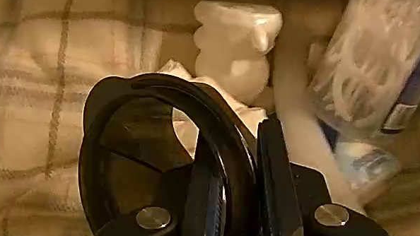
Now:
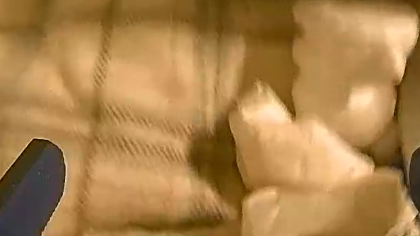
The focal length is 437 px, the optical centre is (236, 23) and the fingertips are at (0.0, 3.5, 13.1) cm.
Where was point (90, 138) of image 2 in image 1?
[57, 97]
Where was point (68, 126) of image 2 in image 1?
[40, 89]
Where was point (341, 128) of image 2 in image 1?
[228, 89]
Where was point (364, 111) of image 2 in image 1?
[242, 77]
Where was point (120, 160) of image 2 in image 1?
[79, 110]
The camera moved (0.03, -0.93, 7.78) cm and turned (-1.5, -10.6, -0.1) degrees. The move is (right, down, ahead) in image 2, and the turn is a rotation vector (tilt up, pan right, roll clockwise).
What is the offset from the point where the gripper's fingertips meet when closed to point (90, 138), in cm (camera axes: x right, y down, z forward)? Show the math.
Match in image 1: (57, 97)
Lens distortion: significant, but it mostly cancels in the depth
Without the rotation = (57, 97) rotated by (1.5, 10.6, 0.1) degrees = (146, 81)
Disparity in y = 81 - 138 = -57 px
Pixels from centre = 81 - 23 = 58 px
Depth = (focal length * move down - pixels from centre * move ahead) / disparity = (437 * (-0.93) - 58 * 7.78) / (-57) = (-406.41 - 451.24) / (-57) = -857.65 / (-57) = 15.0 cm
Right of the camera: about -5.3 cm
Down from the camera: about 4.2 cm
From the fingertips = (right, down, depth) - fingertips = (-5.3, 4.2, 15.0) - (0.0, 3.5, 13.1) = (-5.3, 0.7, 1.9) cm
Between the fingers? no
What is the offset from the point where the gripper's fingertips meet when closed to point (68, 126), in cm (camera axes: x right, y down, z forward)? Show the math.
Match in image 1: (40, 89)
Lens distortion: too large to triangulate
Estimated depth: about 15.1 cm
Right of the camera: about -6.2 cm
Down from the camera: about 3.8 cm
From the fingertips = (right, down, depth) - fingertips = (-6.2, 3.8, 15.1) - (0.0, 3.5, 13.1) = (-6.2, 0.3, 2.0) cm
Between the fingers? no
